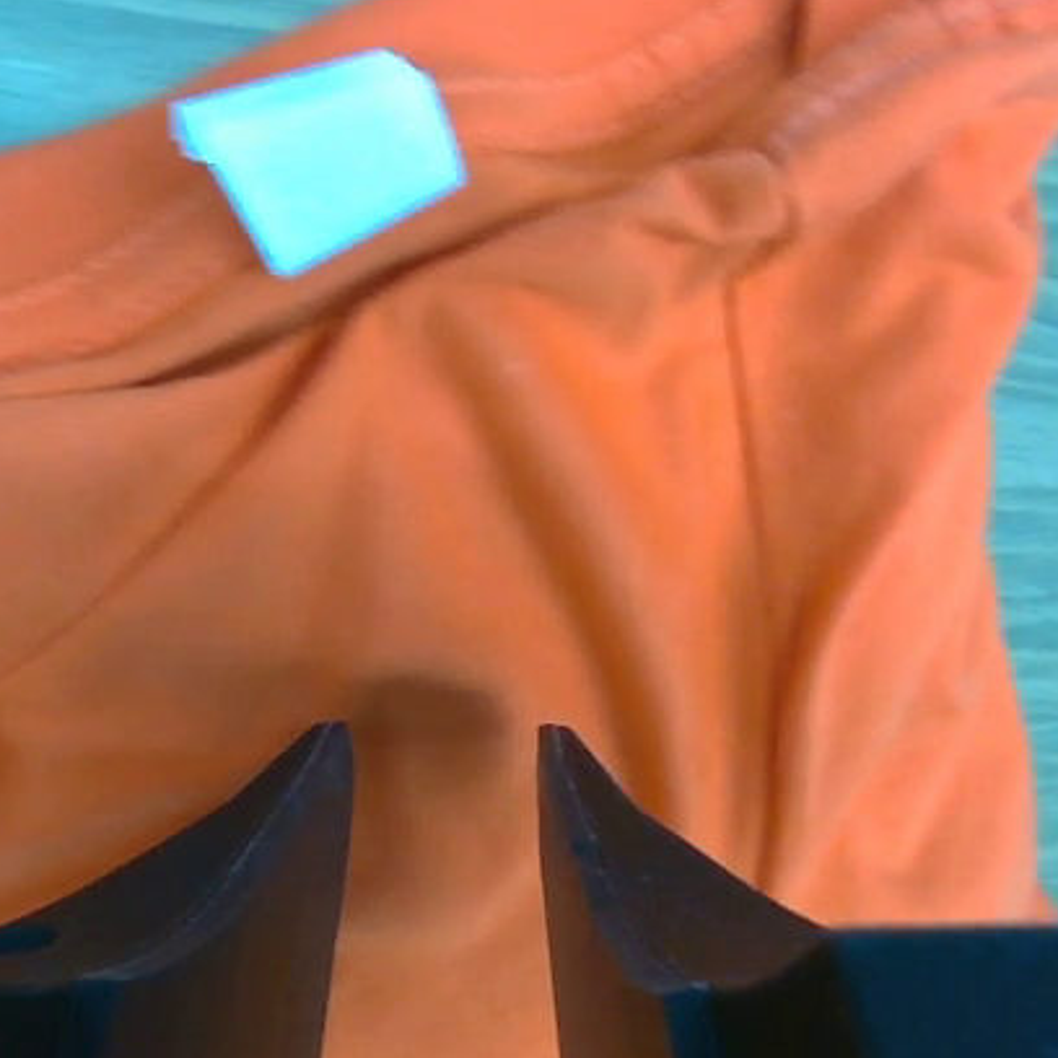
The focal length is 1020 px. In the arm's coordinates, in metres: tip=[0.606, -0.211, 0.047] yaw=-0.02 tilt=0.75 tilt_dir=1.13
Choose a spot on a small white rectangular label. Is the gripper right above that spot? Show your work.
Small white rectangular label: pixel (317, 159)
Going straight down, the gripper lands at: (415, 723)
Offset right in the picture: about -0.017 m
Offset up in the picture: about 0.078 m
Picture right, in the arm's axes = (cos(yaw), sin(yaw)) = (cos(-0.02), sin(-0.02)) = (1.000, -0.020)
Picture up, in the arm's axes = (-sin(yaw), cos(yaw)) = (0.020, 1.000)
Move = offset right * picture right + offset up * picture up = -0.017 * (1.000, -0.020) + 0.078 * (0.020, 1.000) = (-0.015, 0.078) m
Target = tip + move = (0.606, -0.211) + (-0.015, 0.078) = (0.591, -0.133) m
Length of the move = sqrt((-0.015)^2 + 0.078^2) = 0.079 m
Lined up (within 0.02 m)? 0.079 >= 0.02, so no
